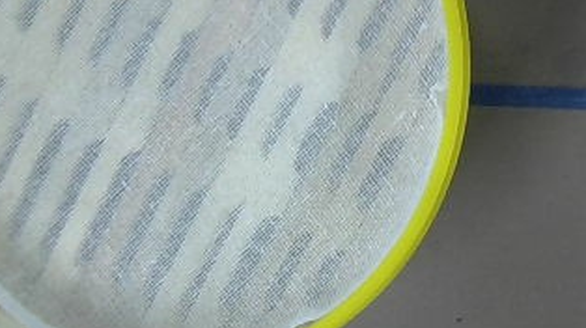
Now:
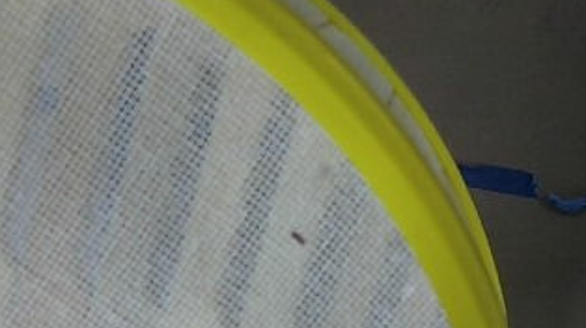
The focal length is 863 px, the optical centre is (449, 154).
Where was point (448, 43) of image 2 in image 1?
out of view
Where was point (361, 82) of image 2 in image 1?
moved
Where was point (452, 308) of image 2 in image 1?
moved
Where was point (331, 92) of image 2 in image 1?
moved
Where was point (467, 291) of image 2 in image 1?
moved
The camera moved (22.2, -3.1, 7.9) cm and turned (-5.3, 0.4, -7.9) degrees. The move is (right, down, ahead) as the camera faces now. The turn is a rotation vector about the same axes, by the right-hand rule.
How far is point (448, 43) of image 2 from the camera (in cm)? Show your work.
In image 1: out of view, so can't triangulate
Depth by eye ≈ 31.2 cm
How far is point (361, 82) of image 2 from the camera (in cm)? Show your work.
In image 1: it moved, so can't triangulate
Depth by eye ≈ 12.2 cm
